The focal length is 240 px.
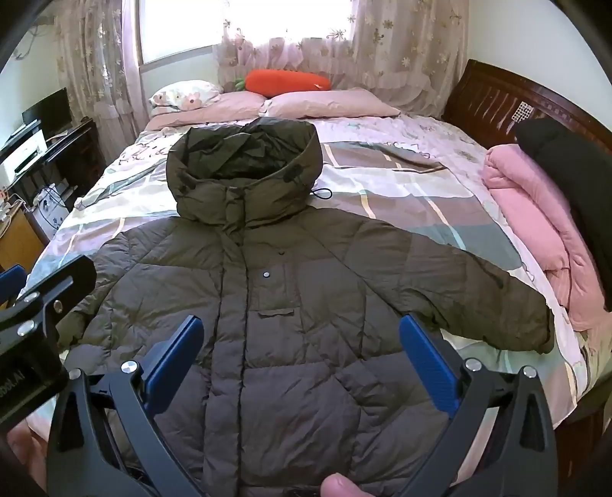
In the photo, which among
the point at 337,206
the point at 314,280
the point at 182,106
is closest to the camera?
the point at 314,280

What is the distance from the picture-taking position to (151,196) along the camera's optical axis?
2.156 feet

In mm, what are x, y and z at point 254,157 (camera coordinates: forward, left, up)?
(577, 129, 240)

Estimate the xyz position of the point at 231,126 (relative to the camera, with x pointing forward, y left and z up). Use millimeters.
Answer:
(561, 197, 335)

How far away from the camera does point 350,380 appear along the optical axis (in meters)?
0.32

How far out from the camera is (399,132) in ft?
3.68

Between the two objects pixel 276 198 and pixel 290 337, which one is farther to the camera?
pixel 276 198

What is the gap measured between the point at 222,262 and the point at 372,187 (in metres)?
0.51

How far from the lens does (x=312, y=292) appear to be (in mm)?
438

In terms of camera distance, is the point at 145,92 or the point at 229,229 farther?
the point at 145,92

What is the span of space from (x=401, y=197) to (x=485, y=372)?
702 mm

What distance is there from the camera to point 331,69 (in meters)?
1.36

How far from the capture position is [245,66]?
1295mm

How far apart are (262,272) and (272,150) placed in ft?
1.06

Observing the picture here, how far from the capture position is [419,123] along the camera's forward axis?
132.2 centimetres

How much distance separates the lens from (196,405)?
273mm

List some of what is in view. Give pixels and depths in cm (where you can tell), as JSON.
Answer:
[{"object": "black garment", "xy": [574, 184]}, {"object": "dark olive hooded puffer jacket", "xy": [291, 306], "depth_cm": 41.8}]

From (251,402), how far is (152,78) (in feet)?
7.14
